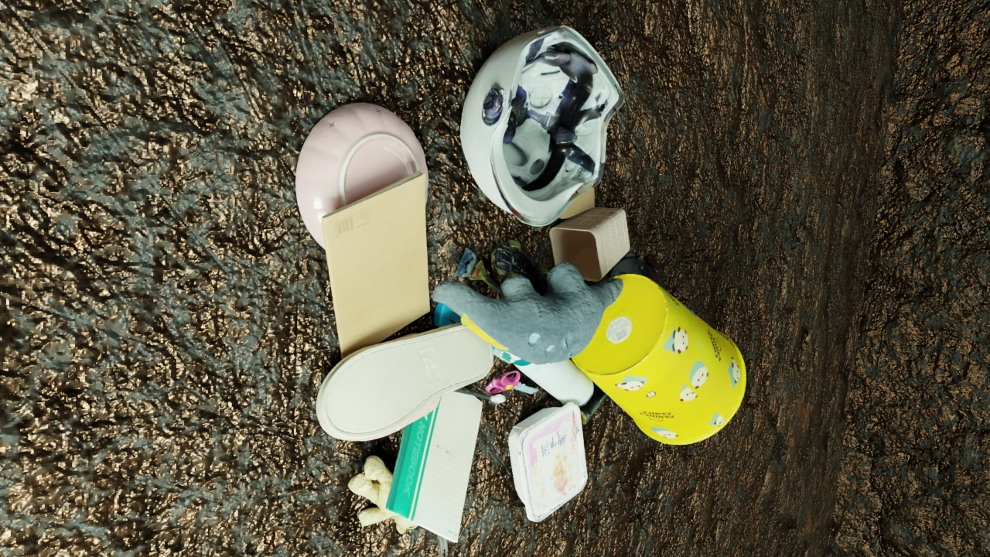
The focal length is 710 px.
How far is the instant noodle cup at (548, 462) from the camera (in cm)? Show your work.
Opposite edges: (541, 410), (553, 512)
Physical size parallel to the image plane ≈ 17.0 cm
Size in the image = √((553 - 541)² + (512 - 410)²) = 103 px
Distance from the camera = focal length · physical size / size in the image = 710 · 17.0 / 103 = 117.2 cm
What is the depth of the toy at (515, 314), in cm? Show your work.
Opposite edges: (451, 309), (621, 281)
Physical size parallel to the image plane ≈ 24.8 cm
Size in the image = √((621 - 451)² + (309 - 281)²) = 172 px
Distance from the camera = focal length · physical size / size in the image = 710 · 24.8 / 172 = 102.4 cm
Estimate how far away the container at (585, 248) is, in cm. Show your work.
Opposite edges: (550, 243), (629, 243)
Physical size parallel to the image plane ≈ 13.1 cm
Size in the image = 629 - 550 = 79 px
Distance from the camera = focal length · physical size / size in the image = 710 · 13.1 / 79 = 117.7 cm
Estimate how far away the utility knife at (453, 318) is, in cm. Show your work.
Opposite edges: (435, 306), (514, 363)
Physical size parallel to the image plane ≈ 14.4 cm
Size in the image = √((514 - 435)² + (363 - 306)²) = 97 px
Distance from the camera = focal length · physical size / size in the image = 710 · 14.4 / 97 = 105.4 cm
